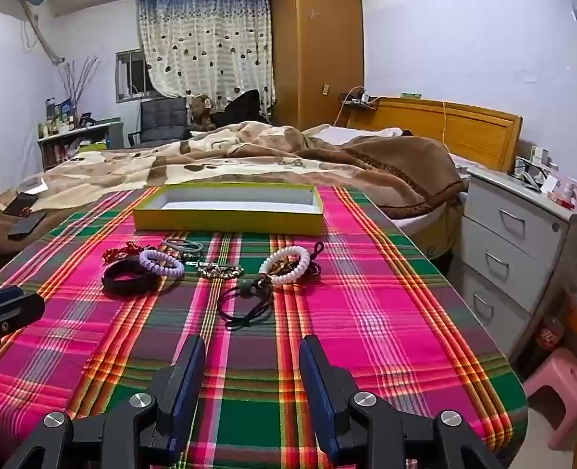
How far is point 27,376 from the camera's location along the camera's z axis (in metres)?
0.142

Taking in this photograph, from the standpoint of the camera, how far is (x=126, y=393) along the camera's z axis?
15.5cm

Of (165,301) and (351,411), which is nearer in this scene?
(351,411)

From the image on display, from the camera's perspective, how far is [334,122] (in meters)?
2.198

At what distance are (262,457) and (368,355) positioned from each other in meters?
0.114

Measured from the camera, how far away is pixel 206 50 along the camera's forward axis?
238.8 centimetres

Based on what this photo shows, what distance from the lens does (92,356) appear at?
0.179m

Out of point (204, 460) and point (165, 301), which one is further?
point (165, 301)

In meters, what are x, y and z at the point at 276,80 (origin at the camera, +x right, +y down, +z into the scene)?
(-0.074, -1.467, 2.546)

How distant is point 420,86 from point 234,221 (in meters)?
1.717

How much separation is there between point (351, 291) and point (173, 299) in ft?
0.581

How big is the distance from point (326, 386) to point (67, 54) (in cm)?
340.3

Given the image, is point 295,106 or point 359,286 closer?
point 359,286

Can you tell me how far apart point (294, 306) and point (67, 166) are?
1415 mm

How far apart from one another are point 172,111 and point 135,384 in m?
2.760

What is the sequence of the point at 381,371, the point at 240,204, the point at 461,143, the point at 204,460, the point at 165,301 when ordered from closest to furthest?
1. the point at 204,460
2. the point at 381,371
3. the point at 165,301
4. the point at 240,204
5. the point at 461,143

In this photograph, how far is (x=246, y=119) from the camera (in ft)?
8.654

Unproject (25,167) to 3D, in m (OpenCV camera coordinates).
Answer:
(-2.041, -0.624, 1.619)

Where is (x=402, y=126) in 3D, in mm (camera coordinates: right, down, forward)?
(718, -681, 1666)

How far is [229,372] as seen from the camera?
0.186 m

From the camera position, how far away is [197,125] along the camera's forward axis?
100.30 inches

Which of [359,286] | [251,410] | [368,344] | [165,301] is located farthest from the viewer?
[359,286]

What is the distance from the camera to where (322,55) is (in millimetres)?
1991
